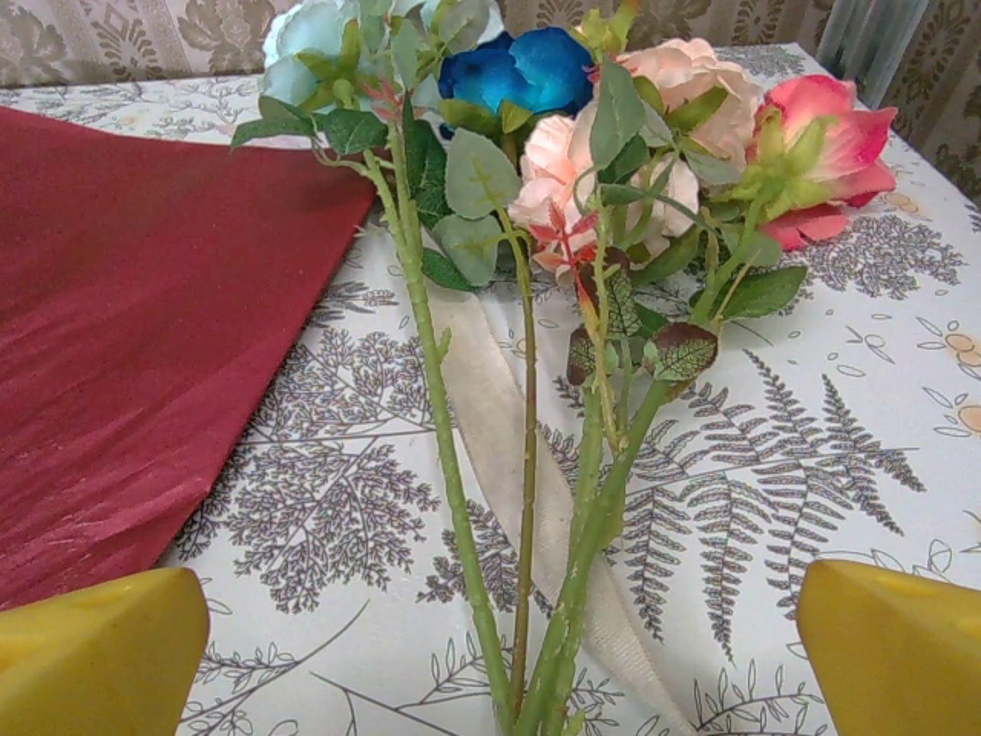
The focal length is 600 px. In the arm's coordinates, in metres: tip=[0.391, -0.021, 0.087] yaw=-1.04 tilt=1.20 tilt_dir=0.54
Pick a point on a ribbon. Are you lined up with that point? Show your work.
Ribbon: at (491, 414)
Going straight down, the gripper lands at: (507, 712)
Offset right in the image: about -0.003 m
Offset up in the image: about 0.092 m
Image right, in the arm's axes = (cos(yaw), sin(yaw)) = (cos(-1.04), sin(-1.04)) = (0.506, -0.862)
Image up, in the arm's axes = (-sin(yaw), cos(yaw)) = (0.862, 0.506)
Move = offset right * image right + offset up * image up = -0.003 * (0.506, -0.862) + 0.092 * (0.862, 0.506) = (0.078, 0.049) m
Goal = tip + move = (0.391, -0.021) + (0.078, 0.049) = (0.469, 0.028) m
Length of the move = sqrt(0.078^2 + 0.049^2) = 0.092 m
Lined up (within 0.02 m)? 0.092 >= 0.02, so no
